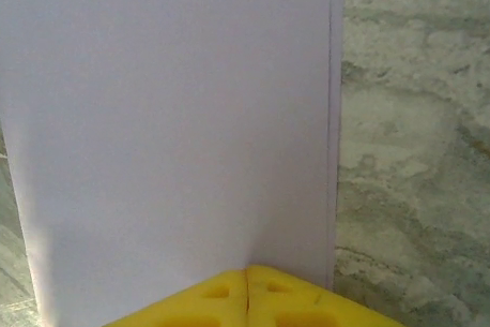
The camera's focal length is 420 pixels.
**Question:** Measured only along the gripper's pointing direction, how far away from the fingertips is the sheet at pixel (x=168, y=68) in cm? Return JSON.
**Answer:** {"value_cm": 2.0}

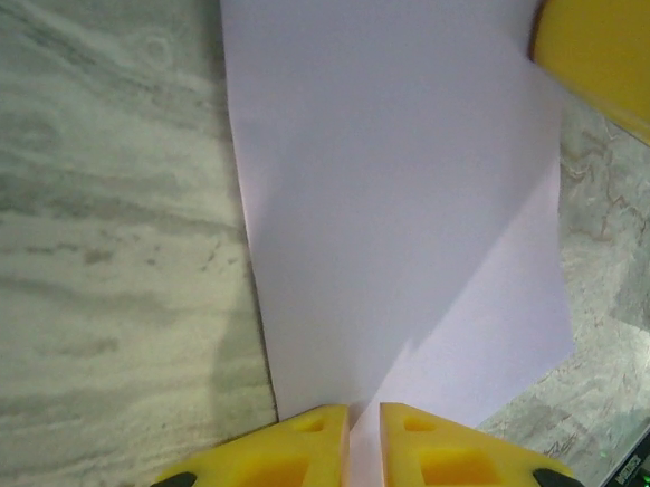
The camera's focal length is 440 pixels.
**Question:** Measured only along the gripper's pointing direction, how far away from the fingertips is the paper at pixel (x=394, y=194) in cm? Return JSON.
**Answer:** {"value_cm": 1.4}

